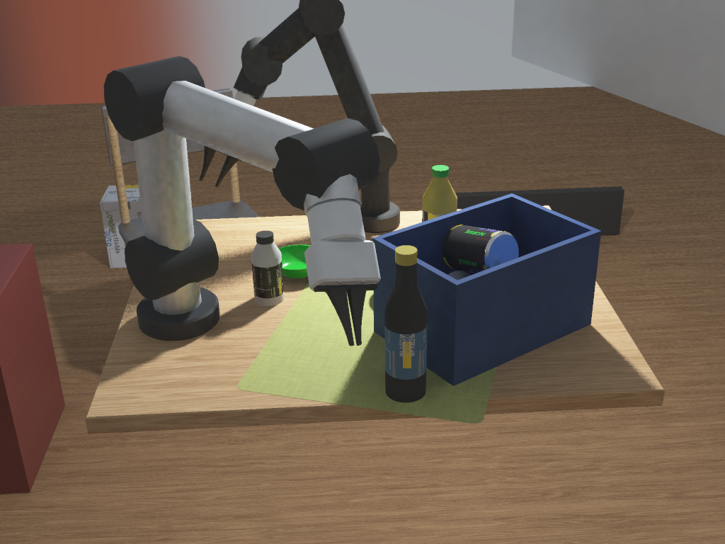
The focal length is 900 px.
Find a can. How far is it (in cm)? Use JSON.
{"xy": [478, 248], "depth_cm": 141.1}
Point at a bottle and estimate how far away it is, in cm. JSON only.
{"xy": [406, 332], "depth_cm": 125.7}
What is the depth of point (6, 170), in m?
4.77
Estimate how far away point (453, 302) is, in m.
1.29
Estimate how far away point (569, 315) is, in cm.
145.5
